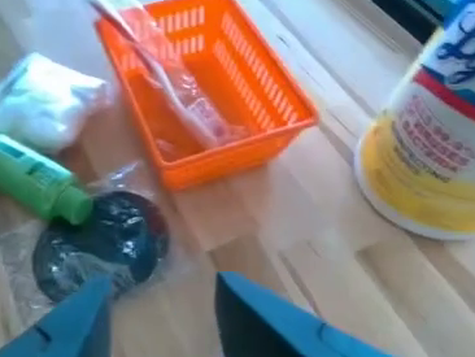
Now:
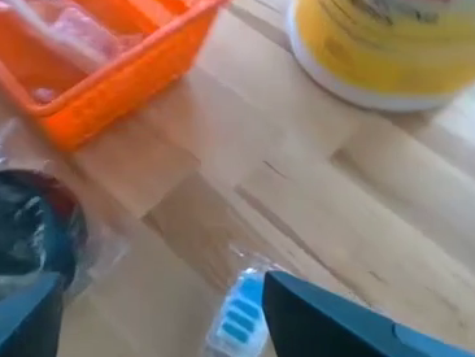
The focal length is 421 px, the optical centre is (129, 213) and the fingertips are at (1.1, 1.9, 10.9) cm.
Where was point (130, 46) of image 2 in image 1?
[234, 135]
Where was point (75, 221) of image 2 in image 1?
[162, 239]
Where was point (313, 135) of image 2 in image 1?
[349, 233]
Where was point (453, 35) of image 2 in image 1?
[461, 195]
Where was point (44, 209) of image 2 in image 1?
[144, 225]
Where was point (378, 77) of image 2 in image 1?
[406, 206]
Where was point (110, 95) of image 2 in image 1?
[212, 166]
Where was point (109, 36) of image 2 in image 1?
[221, 123]
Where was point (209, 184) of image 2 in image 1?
[261, 245]
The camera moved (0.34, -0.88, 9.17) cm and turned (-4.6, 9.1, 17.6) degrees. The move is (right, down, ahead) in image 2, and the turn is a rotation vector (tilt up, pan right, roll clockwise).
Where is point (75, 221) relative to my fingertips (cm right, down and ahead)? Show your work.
Match in image 1: (162, 239)
Lens distortion: small
With the camera's turn undone = (162, 239) rotated by (4.6, -9.1, -17.6) degrees = (97, 205)
Shift in x = 97 - 75 = 22 px
Pixels from centre = 97 - 129 = -32 px
Depth = (focal length * move right - pixels from centre * move ahead) / shift = (421 * 0.34 - (-32) * 9.17) / 22 = (143.14 - (-293.44)) / 22 = 436.58 / 22 = 19.8 cm
Right of the camera = (x - centre x) * depth / focal length = (75 - 129) * 19.8 / 421 = -2.5 cm
Down from the camera = (y - centre y) * depth / focal length = (221 - 213) * 19.8 / 421 = 0.4 cm
From the fingertips = (right, down, depth) - fingertips = (-2.5, 0.4, 19.8) - (1.1, 1.9, 10.9) = (-3.6, -1.5, 8.9) cm
Would the fingertips close on that exact spot? no
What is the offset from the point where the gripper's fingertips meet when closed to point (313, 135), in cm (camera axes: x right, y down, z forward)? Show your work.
Match in image 1: (349, 233)
Lens distortion: small
With the camera's turn undone = (349, 233) rotated by (4.6, -9.1, -17.6) degrees = (263, 146)
Shift in x = 263 - 313 = -50 px
Pixels from centre = 263 - 129 = 134 px
Depth = (focal length * move right - pixels from centre * move ahead) / shift = (421 * 0.34 - 134 * 9.17) / (-50) = (143.14 - 1228.78) / (-50) = -1085.64 / (-50) = 21.7 cm
Right of the camera = (x - centre x) * depth / focal length = (313 - 129) * 21.7 / 421 = 9.5 cm
Down from the camera = (y - centre y) * depth / focal length = (135 - 213) * 21.7 / 421 = -4.0 cm
From the fingertips = (right, down, depth) - fingertips = (9.5, -4.0, 21.7) - (1.1, 1.9, 10.9) = (8.4, -5.9, 10.8) cm
Would the fingertips close on that exact spot? no
